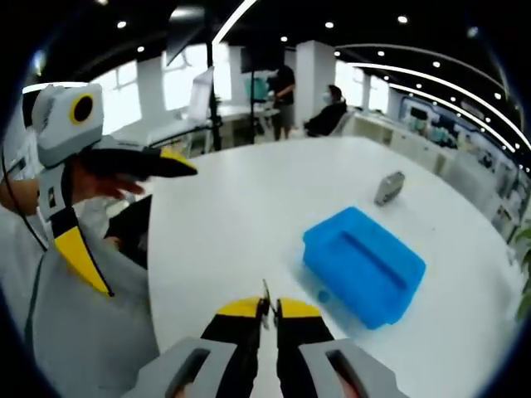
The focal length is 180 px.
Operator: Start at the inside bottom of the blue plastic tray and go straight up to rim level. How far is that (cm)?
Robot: 5 cm
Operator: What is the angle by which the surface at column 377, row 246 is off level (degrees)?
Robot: 81 degrees
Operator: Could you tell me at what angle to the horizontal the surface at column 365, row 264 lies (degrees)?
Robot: 3 degrees
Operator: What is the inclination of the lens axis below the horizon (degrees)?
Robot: 34 degrees
